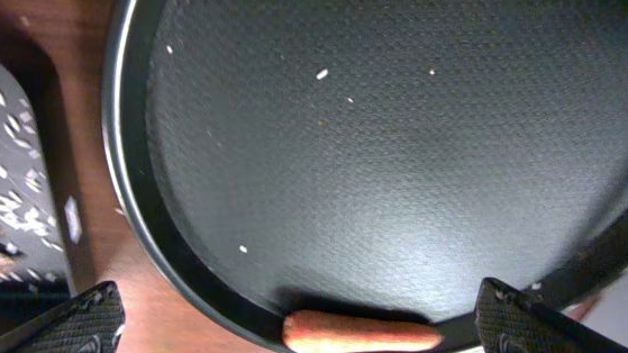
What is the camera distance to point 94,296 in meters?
0.08

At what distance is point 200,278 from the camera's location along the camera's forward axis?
9.40 inches

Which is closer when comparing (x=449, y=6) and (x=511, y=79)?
(x=449, y=6)

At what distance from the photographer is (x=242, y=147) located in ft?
0.69

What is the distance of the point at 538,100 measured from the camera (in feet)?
0.72

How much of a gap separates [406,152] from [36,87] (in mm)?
206

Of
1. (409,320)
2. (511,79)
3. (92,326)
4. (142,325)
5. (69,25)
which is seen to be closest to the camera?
(92,326)

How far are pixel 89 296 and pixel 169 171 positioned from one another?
13.7cm

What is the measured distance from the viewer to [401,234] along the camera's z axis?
0.834ft

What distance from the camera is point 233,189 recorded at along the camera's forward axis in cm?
22.2

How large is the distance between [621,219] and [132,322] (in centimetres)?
36.9

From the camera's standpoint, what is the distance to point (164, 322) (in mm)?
272

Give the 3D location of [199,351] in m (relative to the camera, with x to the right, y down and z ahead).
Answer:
(-0.093, 0.141, 0.292)

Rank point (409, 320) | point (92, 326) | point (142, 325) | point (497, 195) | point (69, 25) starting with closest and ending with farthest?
1. point (92, 326)
2. point (69, 25)
3. point (497, 195)
4. point (142, 325)
5. point (409, 320)

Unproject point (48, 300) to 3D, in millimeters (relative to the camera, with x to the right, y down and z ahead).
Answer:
(-181, 85, 242)

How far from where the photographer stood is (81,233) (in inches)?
8.84

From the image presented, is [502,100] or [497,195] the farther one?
[497,195]

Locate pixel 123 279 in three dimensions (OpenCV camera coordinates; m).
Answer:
(-0.132, 0.071, 0.247)

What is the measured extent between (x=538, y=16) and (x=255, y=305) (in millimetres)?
252

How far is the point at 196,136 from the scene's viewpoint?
0.20 meters

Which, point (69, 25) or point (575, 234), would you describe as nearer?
point (69, 25)

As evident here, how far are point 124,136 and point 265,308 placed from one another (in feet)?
0.52

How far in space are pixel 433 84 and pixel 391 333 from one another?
188 millimetres
